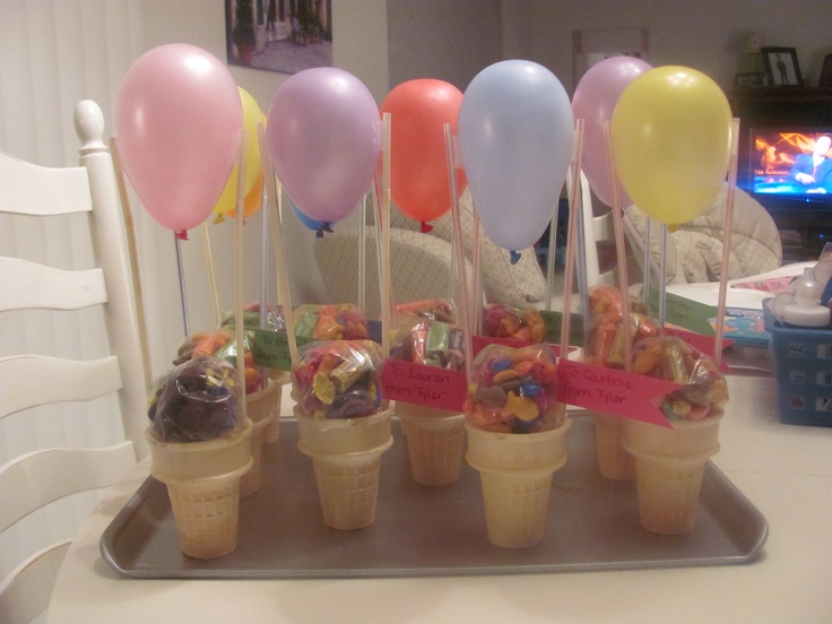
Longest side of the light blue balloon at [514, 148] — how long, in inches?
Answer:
Roughly 4 inches.
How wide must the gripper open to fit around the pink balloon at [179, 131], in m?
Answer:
Something like 0.08 meters.
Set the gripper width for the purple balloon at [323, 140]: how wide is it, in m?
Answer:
Something like 0.07 meters.
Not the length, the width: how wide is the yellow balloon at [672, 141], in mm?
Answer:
64 millimeters or so.
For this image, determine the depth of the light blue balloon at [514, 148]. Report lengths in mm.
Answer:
Looks like 603 millimeters.
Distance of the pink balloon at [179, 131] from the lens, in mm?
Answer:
The pink balloon at [179, 131] sits about 626 millimeters away.
